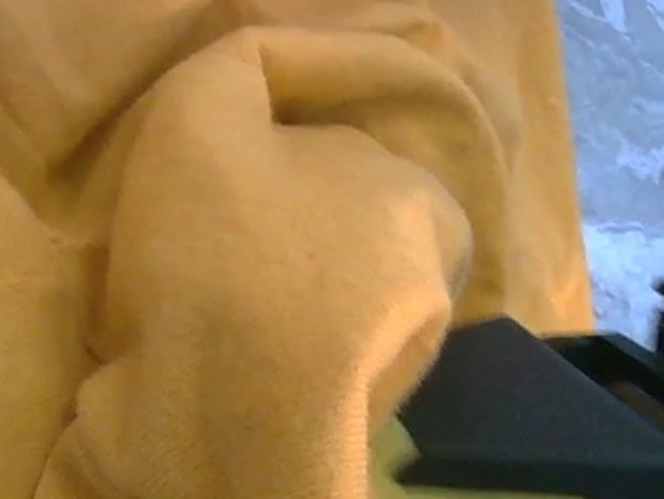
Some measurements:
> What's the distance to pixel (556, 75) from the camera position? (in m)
0.327
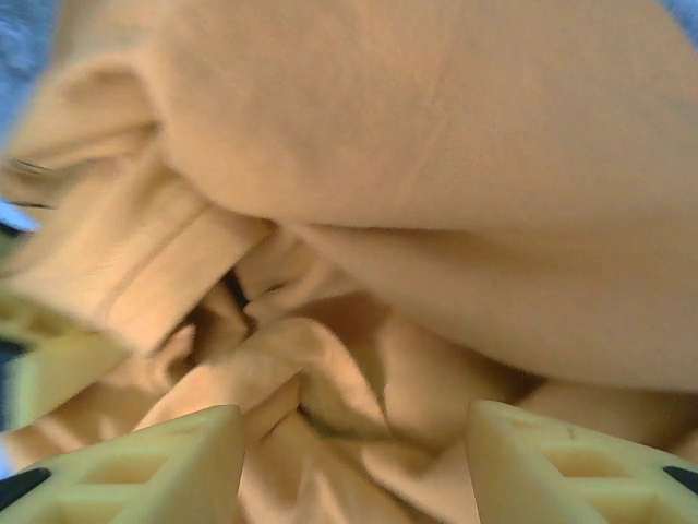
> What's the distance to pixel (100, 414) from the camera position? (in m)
0.146
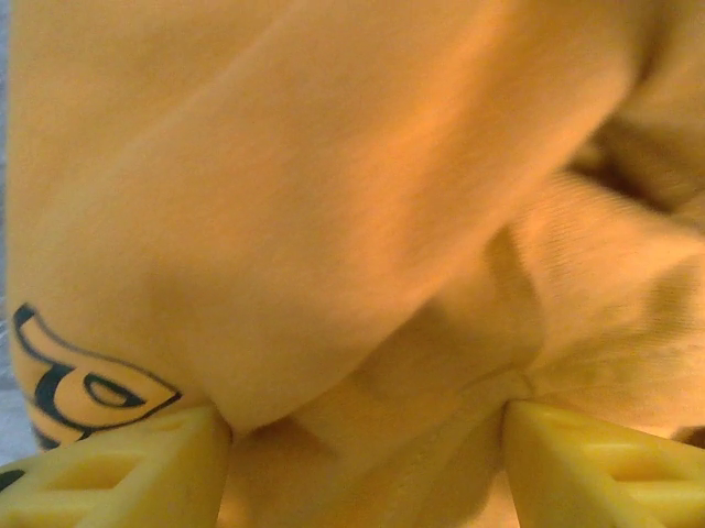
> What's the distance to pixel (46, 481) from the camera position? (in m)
0.062
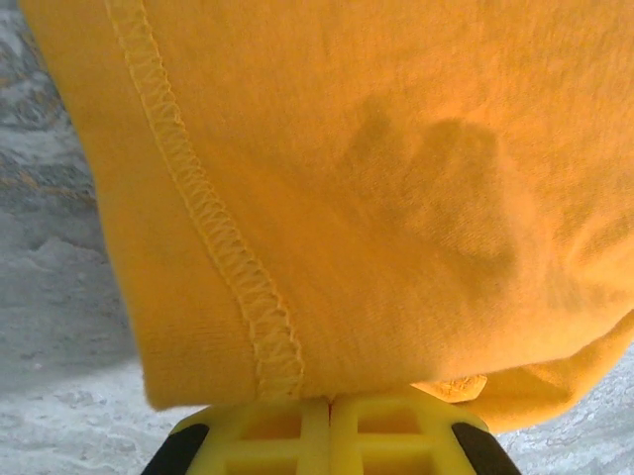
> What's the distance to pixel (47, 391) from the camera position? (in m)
0.092
